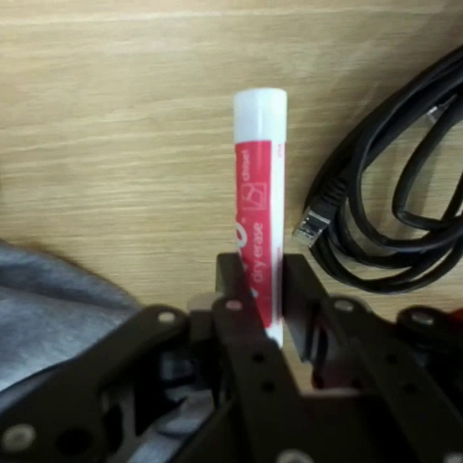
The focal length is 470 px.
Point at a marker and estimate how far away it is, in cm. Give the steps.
Position in the image: (260, 103)
Edge pixels: (236, 217), (283, 217)
Apparent size = 283 - 236 = 47 px
Actual size ≈ 1.6 cm
Distance = focal length * actual size / apparent size = 470 * 1.6 / 47 = 16.0 cm
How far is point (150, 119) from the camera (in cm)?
24.7
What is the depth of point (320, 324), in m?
0.124
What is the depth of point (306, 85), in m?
0.238
